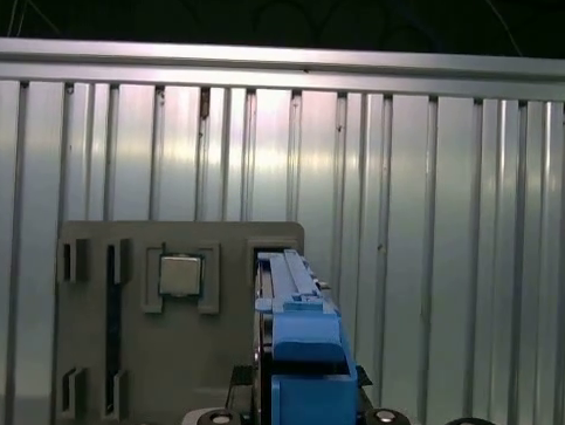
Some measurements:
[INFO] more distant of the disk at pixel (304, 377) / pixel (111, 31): pixel (111, 31)
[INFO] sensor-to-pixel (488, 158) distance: 0.41 metres
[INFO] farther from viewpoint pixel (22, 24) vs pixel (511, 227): pixel (22, 24)
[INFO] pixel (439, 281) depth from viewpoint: 0.41 metres
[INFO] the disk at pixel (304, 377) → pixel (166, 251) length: 0.29 metres
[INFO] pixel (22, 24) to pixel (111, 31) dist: 0.25 metres
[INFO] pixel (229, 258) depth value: 0.39 metres
